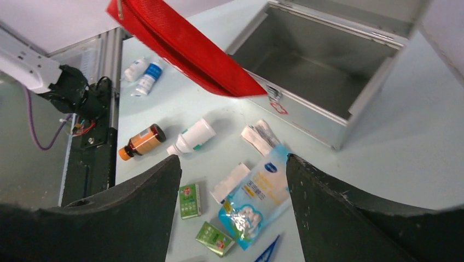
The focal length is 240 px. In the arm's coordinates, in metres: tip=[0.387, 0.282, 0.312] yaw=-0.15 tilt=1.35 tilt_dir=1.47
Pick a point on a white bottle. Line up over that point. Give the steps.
White bottle: pixel (197, 135)
Going straight down, the gripper lands at: (270, 214)
Error right in the image ~ -0.131 m
Error up in the image ~ 0.150 m
Image right, in the arm's axes = (cos(yaw), sin(yaw)) = (cos(-0.15), sin(-0.15)) = (0.989, -0.149)
Image up, in the arm's axes = (-sin(yaw), cos(yaw)) = (0.149, 0.989)
Move = error right * image right + error up * image up = -0.131 * (0.989, -0.149) + 0.150 * (0.149, 0.989) = (-0.107, 0.168) m
Goal = tip + move = (0.387, 0.282) + (-0.107, 0.168) = (0.280, 0.450) m
Length of the move = sqrt((-0.107)**2 + 0.168**2) = 0.199 m
Lined up already (within 0.02 m)? 0.199 >= 0.02, so no
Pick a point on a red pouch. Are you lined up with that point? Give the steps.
Red pouch: pixel (152, 21)
Going straight down, the gripper lands at: (270, 214)
Error right in the image ~ -0.074 m
Error up in the image ~ 0.134 m
Image right, in the arm's axes = (cos(yaw), sin(yaw)) = (cos(-0.15), sin(-0.15)) = (0.989, -0.149)
Image up, in the arm's axes = (-sin(yaw), cos(yaw)) = (0.149, 0.989)
Move = error right * image right + error up * image up = -0.074 * (0.989, -0.149) + 0.134 * (0.149, 0.989) = (-0.053, 0.144) m
Goal = tip + move = (0.387, 0.282) + (-0.053, 0.144) = (0.334, 0.426) m
Length of the move = sqrt((-0.053)**2 + 0.144**2) = 0.153 m
Lined up (within 0.02 m)? 0.153 >= 0.02, so no
